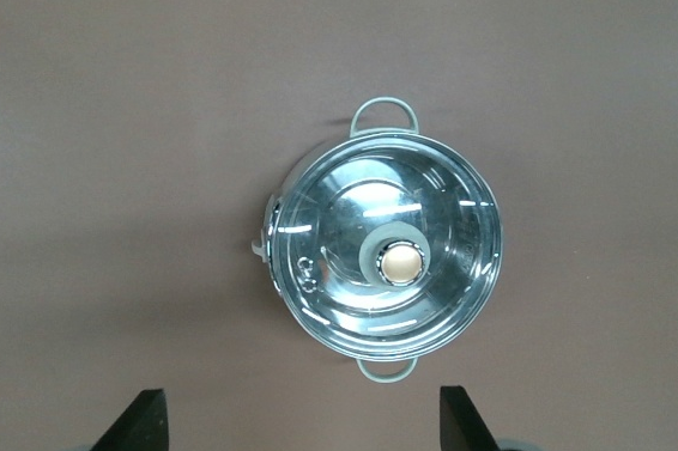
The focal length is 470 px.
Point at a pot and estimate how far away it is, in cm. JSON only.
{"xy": [386, 258], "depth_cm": 42.9}
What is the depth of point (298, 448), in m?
0.649
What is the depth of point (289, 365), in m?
0.627
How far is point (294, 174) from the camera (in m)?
0.503
